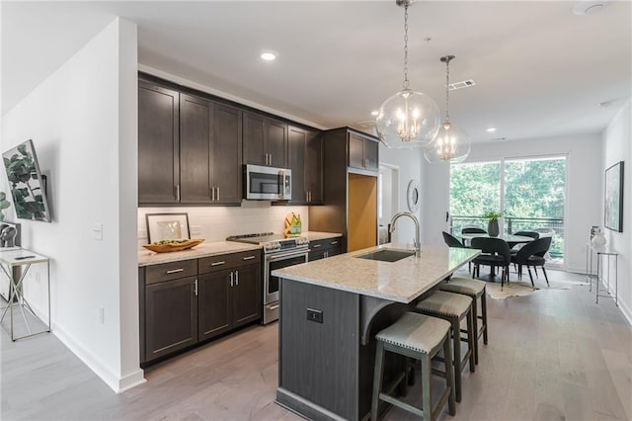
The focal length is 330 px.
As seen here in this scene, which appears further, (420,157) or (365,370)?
(420,157)

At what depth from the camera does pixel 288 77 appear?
11.0 ft

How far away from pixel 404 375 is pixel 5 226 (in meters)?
5.37

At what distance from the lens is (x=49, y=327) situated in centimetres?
344

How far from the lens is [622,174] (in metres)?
4.28

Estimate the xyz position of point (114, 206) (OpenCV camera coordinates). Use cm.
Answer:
(-146, -3, 237)

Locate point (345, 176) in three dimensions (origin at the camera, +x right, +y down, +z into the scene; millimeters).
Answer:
(427, -500, 4793)

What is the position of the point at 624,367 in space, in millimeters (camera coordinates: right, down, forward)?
(2582, 1309, 2734)

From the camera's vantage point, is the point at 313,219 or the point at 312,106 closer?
the point at 312,106

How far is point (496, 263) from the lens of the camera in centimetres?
514

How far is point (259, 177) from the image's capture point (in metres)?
3.93

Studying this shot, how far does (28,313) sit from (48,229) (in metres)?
1.30

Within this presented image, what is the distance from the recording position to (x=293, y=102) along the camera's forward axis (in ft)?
13.6

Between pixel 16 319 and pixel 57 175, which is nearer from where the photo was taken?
pixel 57 175

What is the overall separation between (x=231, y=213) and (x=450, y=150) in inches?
104

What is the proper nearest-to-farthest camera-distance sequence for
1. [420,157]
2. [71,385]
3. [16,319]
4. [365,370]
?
[365,370]
[71,385]
[16,319]
[420,157]

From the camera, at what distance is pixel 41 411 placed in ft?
7.04

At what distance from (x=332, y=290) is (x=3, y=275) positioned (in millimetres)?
5035

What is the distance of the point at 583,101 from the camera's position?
4.20 m

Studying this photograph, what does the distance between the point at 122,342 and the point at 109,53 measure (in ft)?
7.00

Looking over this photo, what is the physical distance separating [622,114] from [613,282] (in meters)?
2.35

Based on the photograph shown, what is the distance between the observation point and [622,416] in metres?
2.11

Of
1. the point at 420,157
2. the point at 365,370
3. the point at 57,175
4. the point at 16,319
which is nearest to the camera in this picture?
the point at 365,370
